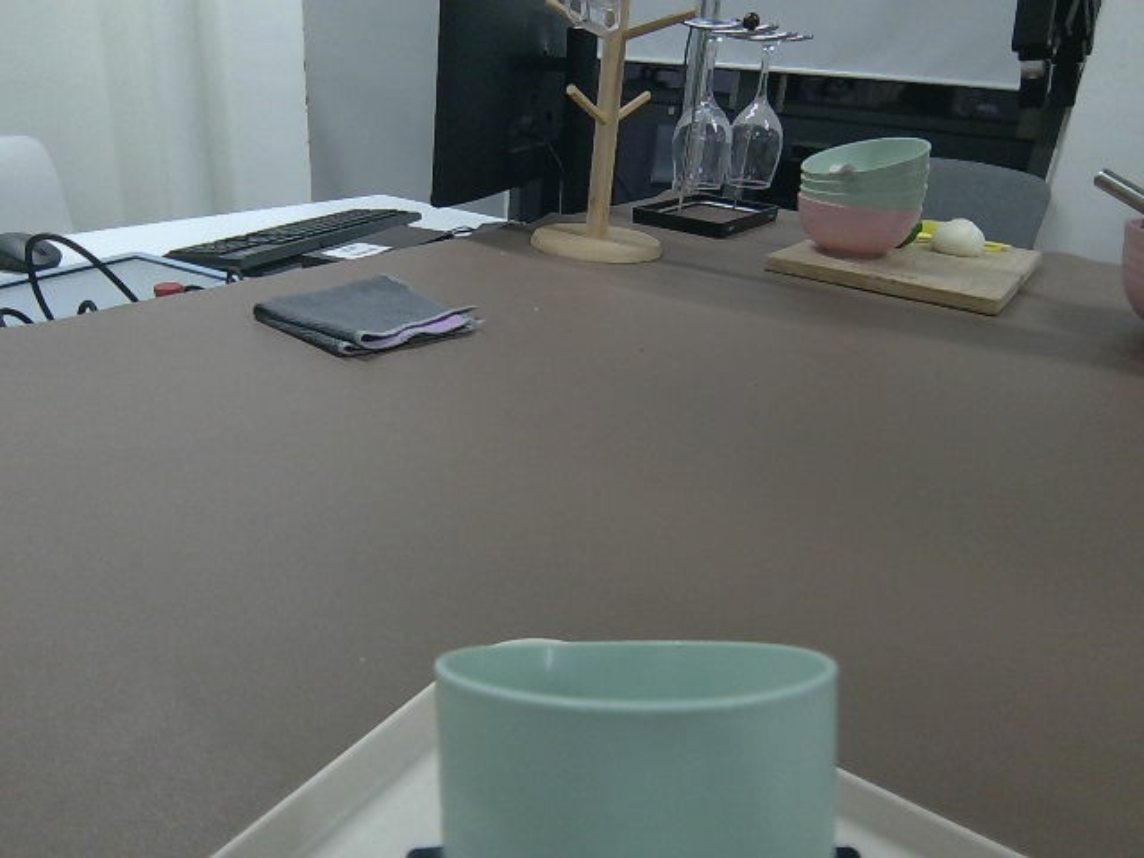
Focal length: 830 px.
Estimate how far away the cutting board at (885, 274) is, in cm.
85.3
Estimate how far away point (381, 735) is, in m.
0.24
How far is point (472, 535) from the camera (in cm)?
37.0
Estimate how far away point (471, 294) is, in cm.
73.4
